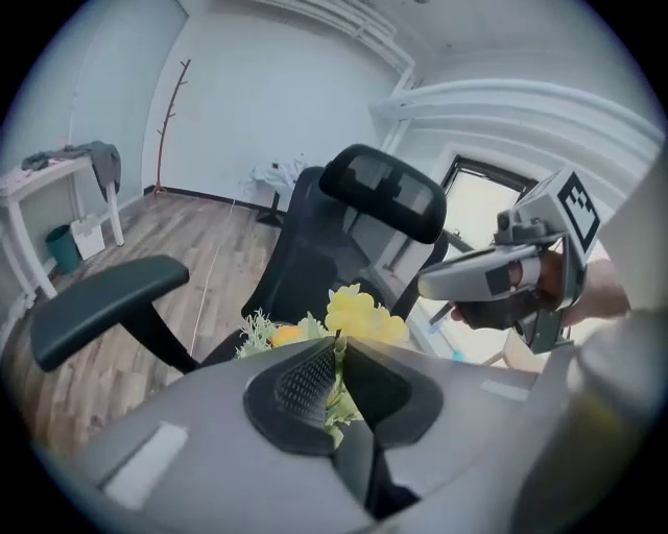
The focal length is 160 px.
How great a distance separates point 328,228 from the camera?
1.426 feet

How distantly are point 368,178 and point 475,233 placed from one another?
1.63 m

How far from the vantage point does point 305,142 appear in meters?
1.80

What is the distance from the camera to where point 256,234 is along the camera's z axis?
1.70 metres

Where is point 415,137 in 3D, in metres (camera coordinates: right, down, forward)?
(1.074, -1.668, 1.640)

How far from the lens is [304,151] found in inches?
73.48

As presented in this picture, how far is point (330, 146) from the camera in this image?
1910 millimetres

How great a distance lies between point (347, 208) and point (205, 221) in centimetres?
183.4

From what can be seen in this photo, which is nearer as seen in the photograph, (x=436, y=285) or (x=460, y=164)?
(x=436, y=285)

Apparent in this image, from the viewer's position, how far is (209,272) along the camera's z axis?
3.294 ft

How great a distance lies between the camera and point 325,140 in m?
1.84

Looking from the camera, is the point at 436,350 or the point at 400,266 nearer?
the point at 400,266

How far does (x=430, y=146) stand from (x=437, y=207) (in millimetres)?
1845

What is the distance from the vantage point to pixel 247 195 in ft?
5.07

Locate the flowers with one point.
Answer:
(359, 314)

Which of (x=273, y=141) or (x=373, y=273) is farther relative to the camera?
(x=273, y=141)

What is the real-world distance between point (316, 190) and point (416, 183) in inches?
10.92

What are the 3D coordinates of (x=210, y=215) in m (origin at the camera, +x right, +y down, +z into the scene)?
(-1.516, -0.563, 1.575)
